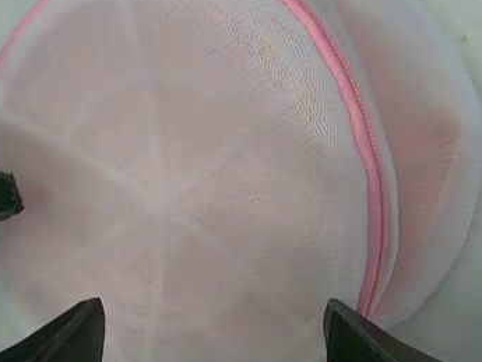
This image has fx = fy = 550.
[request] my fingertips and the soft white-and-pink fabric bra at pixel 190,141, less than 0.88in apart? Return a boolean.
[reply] False
